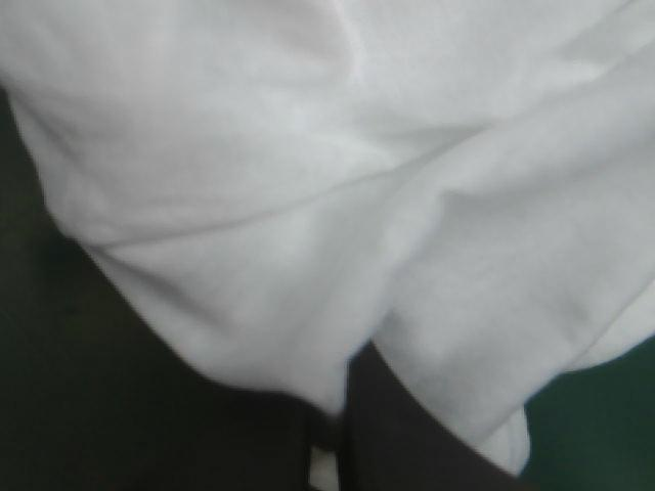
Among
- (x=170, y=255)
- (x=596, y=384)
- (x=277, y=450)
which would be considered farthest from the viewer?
(x=596, y=384)

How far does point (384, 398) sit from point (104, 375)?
6.9 cm

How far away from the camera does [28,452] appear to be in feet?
0.395

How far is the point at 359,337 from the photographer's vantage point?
0.332 ft

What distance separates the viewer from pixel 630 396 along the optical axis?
13.8 centimetres

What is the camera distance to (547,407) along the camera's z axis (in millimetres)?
135

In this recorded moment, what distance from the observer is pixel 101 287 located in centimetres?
11.0

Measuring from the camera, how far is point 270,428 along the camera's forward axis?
7.3 centimetres

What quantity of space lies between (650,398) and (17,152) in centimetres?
16.5

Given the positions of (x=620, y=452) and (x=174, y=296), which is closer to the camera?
(x=174, y=296)

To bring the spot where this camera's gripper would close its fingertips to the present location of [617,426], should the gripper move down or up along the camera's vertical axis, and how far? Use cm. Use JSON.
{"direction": "down", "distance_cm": 2.5}

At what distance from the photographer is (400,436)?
71 mm

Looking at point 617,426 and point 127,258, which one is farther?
point 617,426

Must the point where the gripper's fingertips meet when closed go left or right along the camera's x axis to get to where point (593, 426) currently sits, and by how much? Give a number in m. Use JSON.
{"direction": "right", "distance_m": 0.072}

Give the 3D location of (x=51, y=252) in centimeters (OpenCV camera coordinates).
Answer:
(-5.6, 0.7, 10.6)

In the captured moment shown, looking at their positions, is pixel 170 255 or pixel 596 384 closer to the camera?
pixel 170 255

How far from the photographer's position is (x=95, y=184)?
9.9 centimetres

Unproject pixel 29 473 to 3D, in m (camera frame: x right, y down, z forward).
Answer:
(-0.070, 0.061, 0.122)

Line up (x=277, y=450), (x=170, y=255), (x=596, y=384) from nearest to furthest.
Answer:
(x=277, y=450), (x=170, y=255), (x=596, y=384)

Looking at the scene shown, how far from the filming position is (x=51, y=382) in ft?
0.378

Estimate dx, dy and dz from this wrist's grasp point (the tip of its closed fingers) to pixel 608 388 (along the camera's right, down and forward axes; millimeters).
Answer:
(74, 13, 16)

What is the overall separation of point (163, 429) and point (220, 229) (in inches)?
2.19

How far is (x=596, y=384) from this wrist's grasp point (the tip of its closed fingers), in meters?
0.073

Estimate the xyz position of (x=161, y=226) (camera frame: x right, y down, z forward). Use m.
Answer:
(-0.032, 0.001, 0.100)
